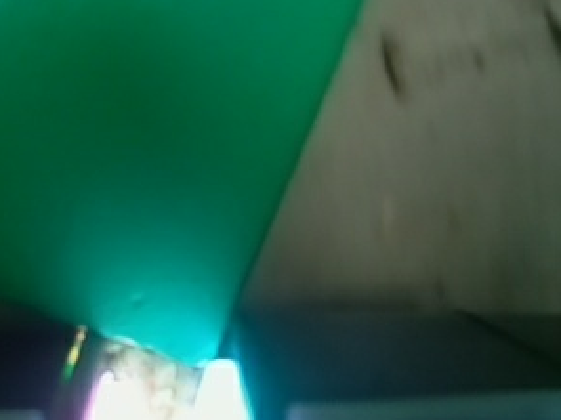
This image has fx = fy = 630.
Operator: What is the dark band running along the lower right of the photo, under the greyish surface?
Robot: It is probably part of the gripper, though the blur makes it hard to be certain.
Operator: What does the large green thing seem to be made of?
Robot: It seems to be made of a smooth material, possibly plastic, but the photo is too blurry to be sure.
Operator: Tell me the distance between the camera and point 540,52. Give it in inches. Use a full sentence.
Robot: The photo places point 540,52 at a depth of 3.0 inches.
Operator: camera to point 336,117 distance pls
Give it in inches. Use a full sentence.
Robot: Relative to the camera, point 336,117 sits at a depth of 2.7 inches.
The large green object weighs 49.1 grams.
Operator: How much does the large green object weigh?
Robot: The large green object weighs 49.1 grams.
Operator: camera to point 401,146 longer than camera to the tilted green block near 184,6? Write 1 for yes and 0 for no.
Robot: 1
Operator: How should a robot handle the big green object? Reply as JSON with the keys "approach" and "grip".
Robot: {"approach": "move in slowly, since the object is already very close to the camera", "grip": "line up with its slanted edge and close gently until it is held"}
